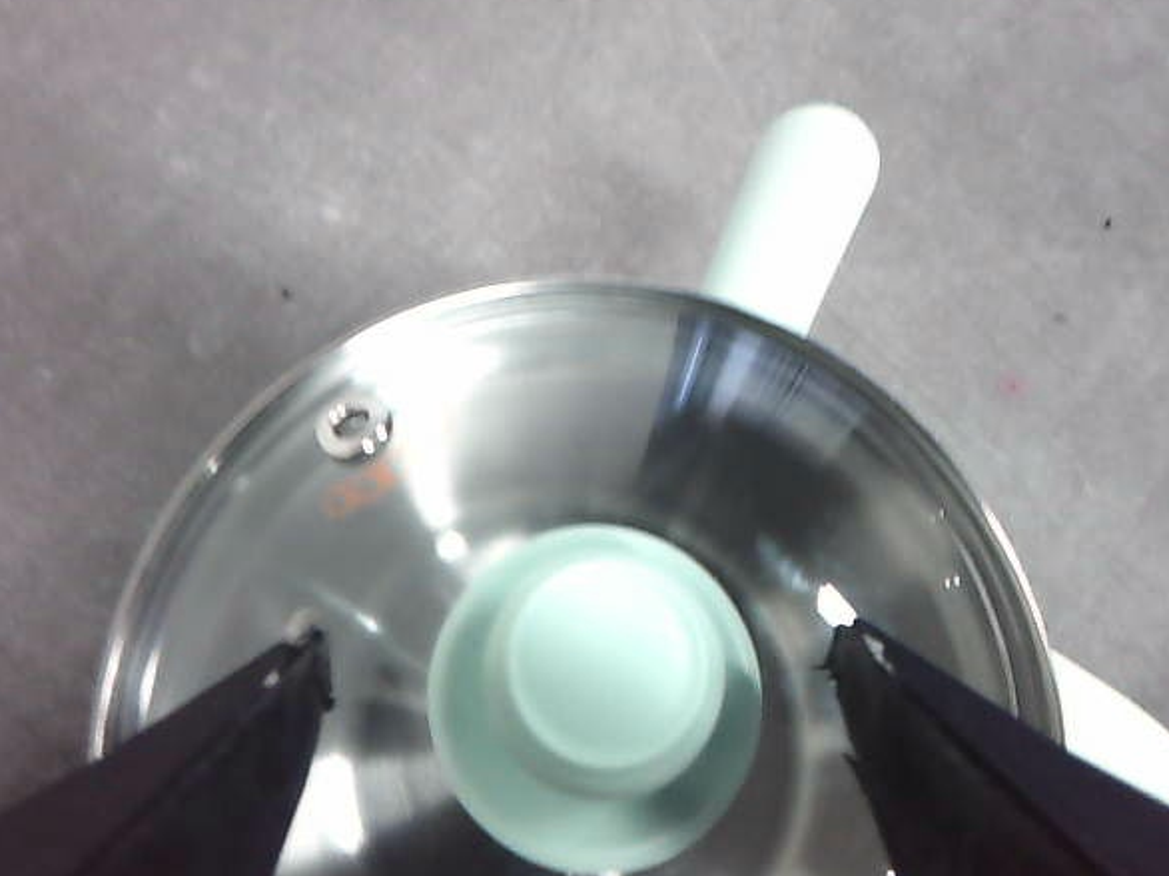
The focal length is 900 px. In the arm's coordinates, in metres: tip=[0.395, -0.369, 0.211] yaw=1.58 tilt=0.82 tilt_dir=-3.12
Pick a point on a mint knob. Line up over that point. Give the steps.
Mint knob: pixel (605, 663)
Where the gripper would land: (590, 651)
Gap right in the image ≈ 0.001 m
Gap up in the image ≈ -0.004 m
Image right, in the arm's axes = (cos(yaw), sin(yaw)) = (cos(1.58), sin(1.58)) = (-0.009, 1.000)
Image up, in the arm's axes = (-sin(yaw), cos(yaw)) = (-1.000, -0.009)
Move = gap right × image right + gap up × image up = 0.001 × (-0.009, 1.000) + (-0.004) × (-1.000, -0.009) = (0.004, 0.001) m
Target = tip + move = (0.395, -0.369) + (0.004, 0.001) = (0.399, -0.368) m
Length of the move = √(0.004² + 0.001²) = 0.004 m
Already lined up (within 0.02 m)? 0.004 < 0.02, so yes
